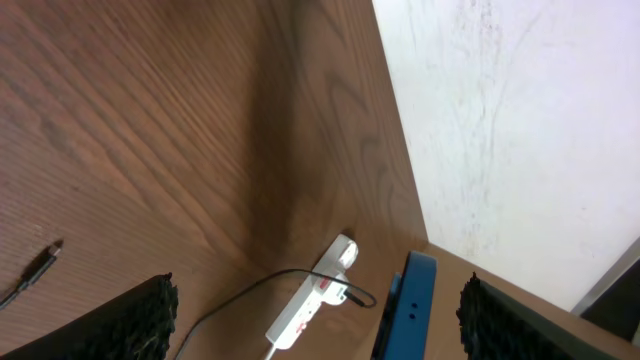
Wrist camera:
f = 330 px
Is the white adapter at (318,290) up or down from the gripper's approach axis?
down
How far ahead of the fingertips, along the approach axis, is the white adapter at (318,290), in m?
about 0.306 meters
